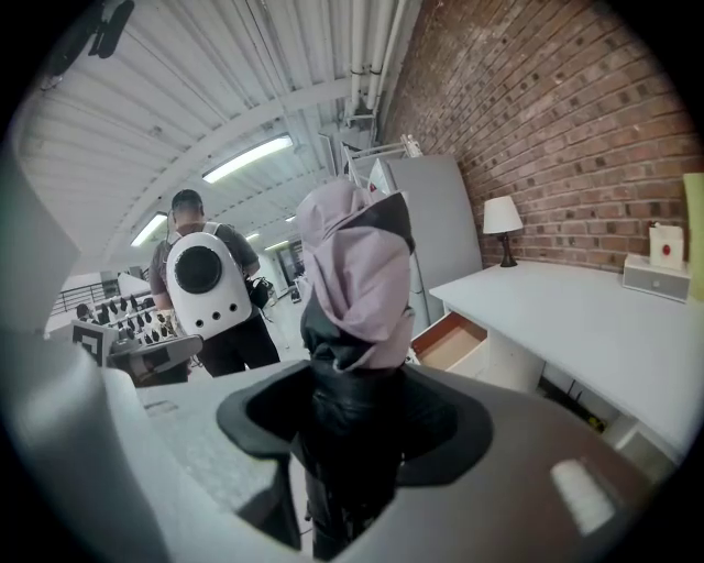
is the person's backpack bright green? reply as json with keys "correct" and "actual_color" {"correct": false, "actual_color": "white"}
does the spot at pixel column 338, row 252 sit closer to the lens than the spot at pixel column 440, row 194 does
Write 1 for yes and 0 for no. 1
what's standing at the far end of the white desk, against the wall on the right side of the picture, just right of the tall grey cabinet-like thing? a table lamp
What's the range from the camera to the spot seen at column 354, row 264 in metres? 0.084 m
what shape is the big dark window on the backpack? round, like a circle
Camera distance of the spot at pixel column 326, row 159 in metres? 2.351 m
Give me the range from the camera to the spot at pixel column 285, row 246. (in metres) 4.282 m
